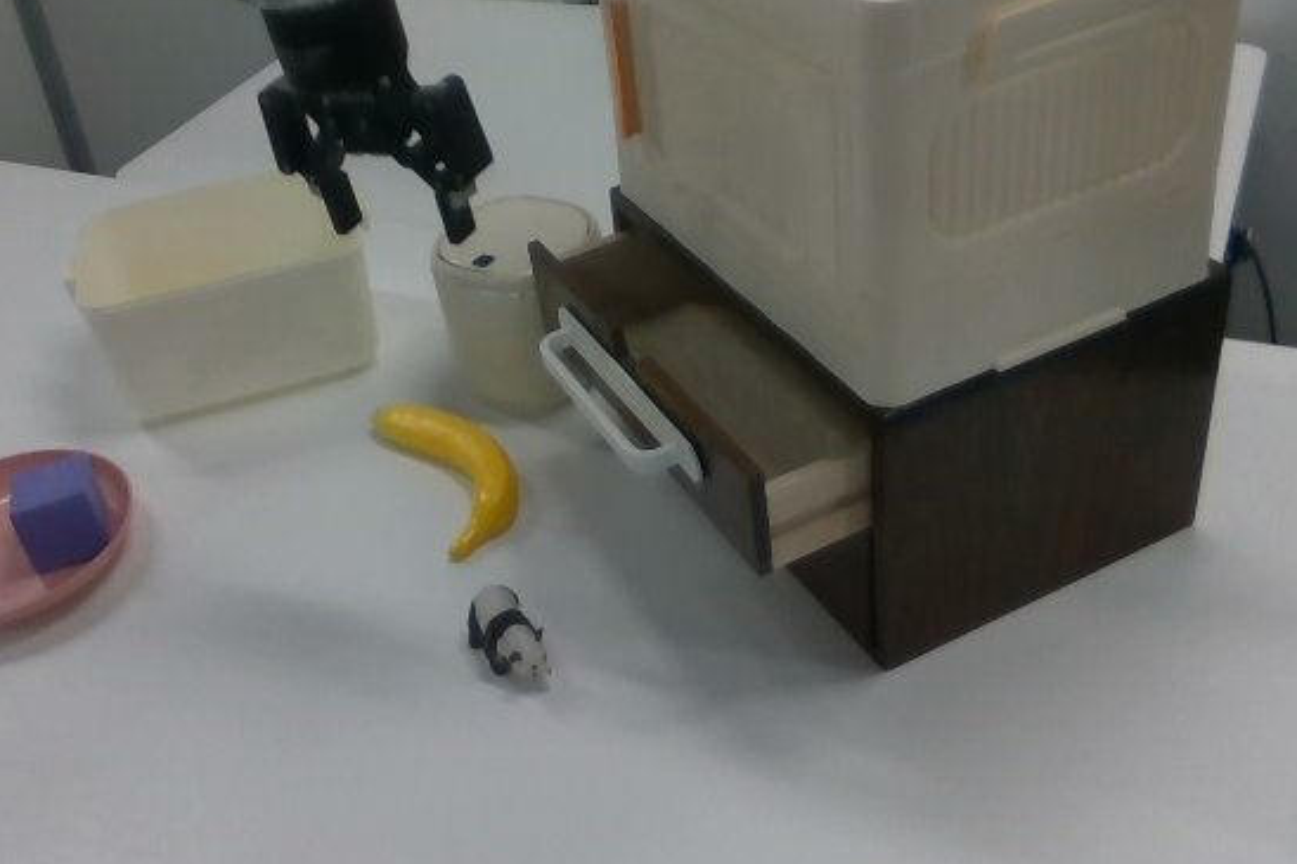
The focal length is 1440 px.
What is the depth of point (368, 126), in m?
0.836
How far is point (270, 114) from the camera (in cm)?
88.4
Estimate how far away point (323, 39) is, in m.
0.795
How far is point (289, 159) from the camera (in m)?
0.899
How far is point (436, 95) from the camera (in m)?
0.811
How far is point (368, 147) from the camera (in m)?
0.859
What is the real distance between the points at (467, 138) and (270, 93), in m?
0.135
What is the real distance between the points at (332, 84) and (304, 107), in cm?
6.3
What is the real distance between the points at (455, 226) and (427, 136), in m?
0.056
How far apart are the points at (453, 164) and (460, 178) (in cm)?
0.9
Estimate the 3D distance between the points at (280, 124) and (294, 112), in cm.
1.1
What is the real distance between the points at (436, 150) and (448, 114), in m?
0.046
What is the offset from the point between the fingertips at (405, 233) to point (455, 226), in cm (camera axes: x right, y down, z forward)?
3.4, -0.2, -3.8
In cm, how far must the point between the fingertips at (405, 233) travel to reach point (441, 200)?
5.9
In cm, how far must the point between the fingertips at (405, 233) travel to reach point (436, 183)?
6.8
